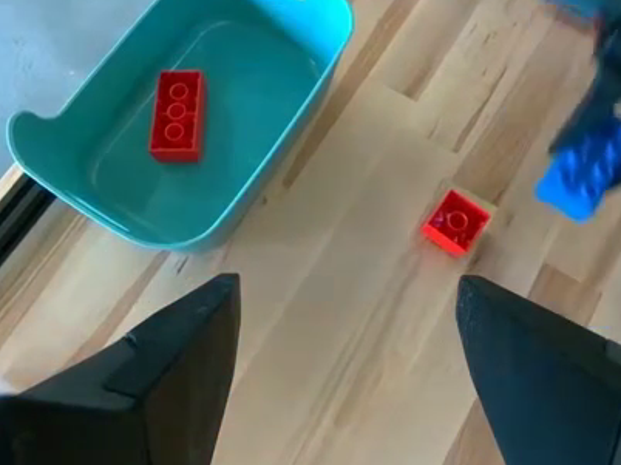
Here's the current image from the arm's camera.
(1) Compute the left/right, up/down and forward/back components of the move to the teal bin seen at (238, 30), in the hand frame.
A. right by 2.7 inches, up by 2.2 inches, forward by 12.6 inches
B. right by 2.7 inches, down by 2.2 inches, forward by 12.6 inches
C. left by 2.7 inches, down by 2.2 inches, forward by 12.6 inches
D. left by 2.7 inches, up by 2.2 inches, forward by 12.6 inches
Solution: D. left by 2.7 inches, up by 2.2 inches, forward by 12.6 inches
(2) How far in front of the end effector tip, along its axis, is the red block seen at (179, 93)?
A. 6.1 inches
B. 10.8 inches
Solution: B. 10.8 inches
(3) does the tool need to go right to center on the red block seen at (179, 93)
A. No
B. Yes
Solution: A. No
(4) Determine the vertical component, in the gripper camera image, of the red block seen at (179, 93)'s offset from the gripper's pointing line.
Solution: Up by 0.5 inches
